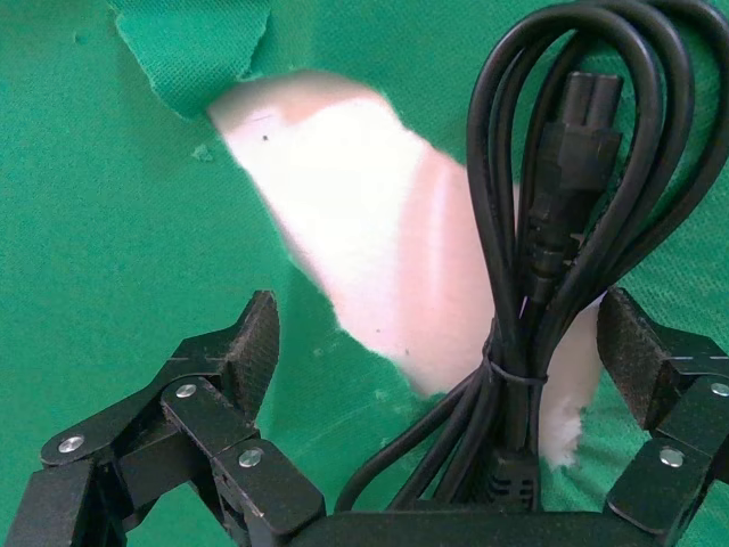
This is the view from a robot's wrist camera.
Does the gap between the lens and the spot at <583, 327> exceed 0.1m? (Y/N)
Y
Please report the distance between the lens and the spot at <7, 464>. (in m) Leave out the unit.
0.318
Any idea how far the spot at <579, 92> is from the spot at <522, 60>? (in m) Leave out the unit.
0.019
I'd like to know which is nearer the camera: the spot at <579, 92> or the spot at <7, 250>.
spot at <579, 92>
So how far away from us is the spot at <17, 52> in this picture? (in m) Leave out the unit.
0.225
